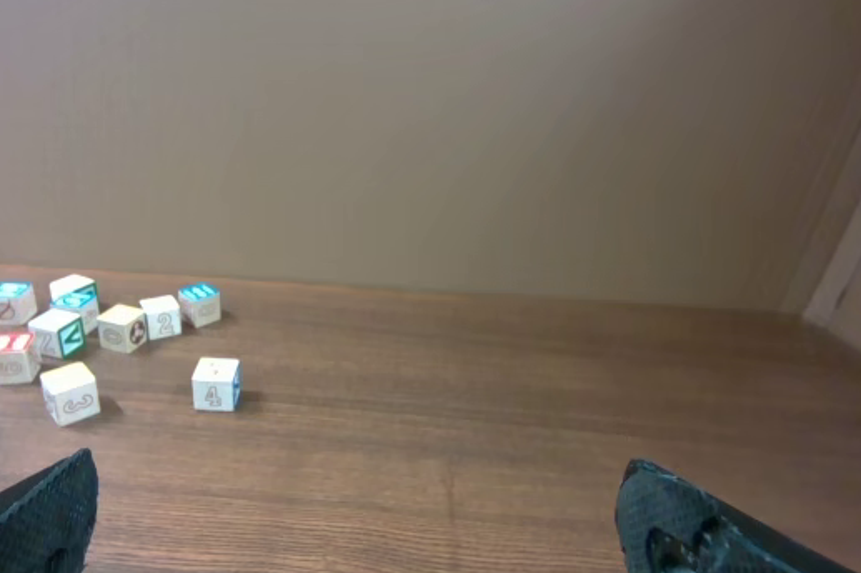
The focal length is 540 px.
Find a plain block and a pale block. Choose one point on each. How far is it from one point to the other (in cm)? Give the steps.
Plain block: at (160, 307), depth ≈ 49.7 cm
Pale block: at (69, 382), depth ≈ 38.3 cm
Gap across the image ≈ 5.5 cm
Depth gap = 49.7 − 38.3 = 11.4 cm
Total distance = √(gap across the image² + depth gap²) = √(5.5² + 11.4²) = 12.7 cm
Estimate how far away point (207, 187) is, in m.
0.60
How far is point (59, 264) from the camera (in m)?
0.64
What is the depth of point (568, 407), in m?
0.45
